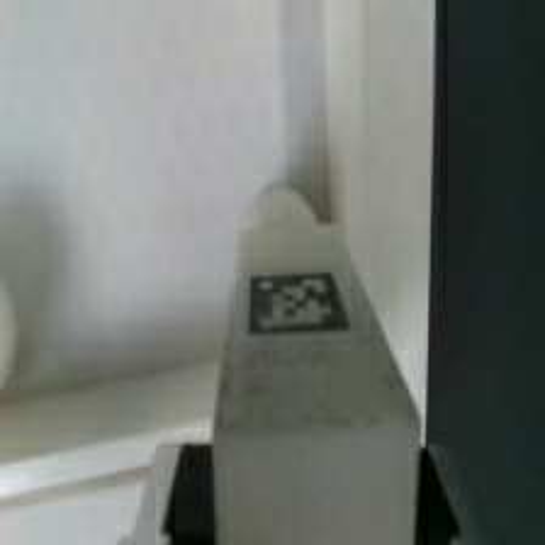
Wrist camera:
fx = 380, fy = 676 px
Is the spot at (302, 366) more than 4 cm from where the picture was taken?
Yes.
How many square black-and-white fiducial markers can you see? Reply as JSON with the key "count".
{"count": 1}
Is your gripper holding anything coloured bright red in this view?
No, nothing bright red is visible in your gripper.
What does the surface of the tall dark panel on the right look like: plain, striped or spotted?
Plain and dark
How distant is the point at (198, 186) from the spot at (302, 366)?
Approx. 7.9 cm.
